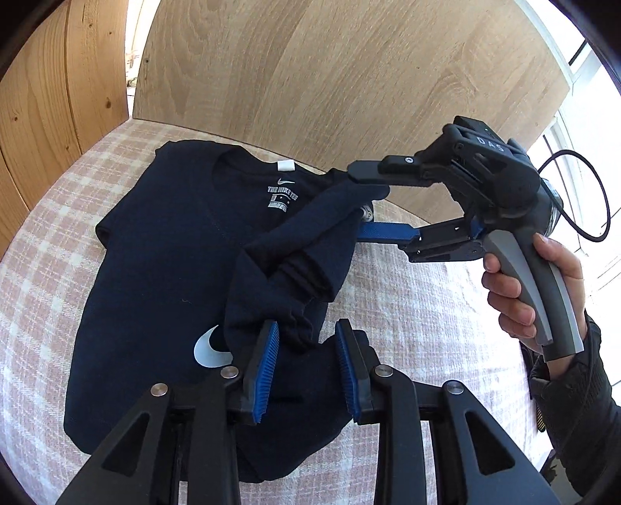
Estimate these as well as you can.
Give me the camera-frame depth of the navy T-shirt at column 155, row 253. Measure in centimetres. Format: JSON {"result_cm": 15.0}
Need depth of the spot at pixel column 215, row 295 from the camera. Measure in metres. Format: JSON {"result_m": 0.155}
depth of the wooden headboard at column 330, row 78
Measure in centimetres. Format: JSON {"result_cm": 23.9}
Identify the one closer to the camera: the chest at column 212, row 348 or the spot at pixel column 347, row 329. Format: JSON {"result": "spot at pixel column 347, row 329"}
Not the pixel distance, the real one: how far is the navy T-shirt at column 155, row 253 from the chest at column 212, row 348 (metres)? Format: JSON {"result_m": 0.081}
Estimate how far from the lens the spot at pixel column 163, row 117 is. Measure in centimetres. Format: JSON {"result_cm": 24.1}
